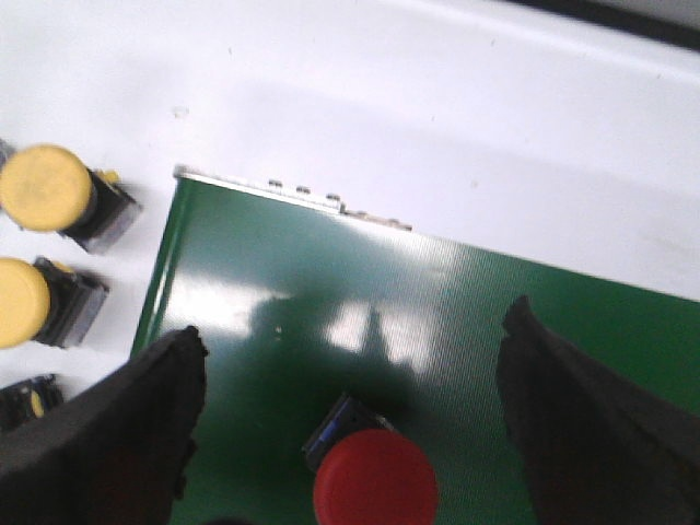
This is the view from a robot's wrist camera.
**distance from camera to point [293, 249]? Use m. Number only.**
0.25

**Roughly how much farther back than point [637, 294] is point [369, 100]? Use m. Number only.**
0.07

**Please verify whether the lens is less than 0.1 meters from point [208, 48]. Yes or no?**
No.

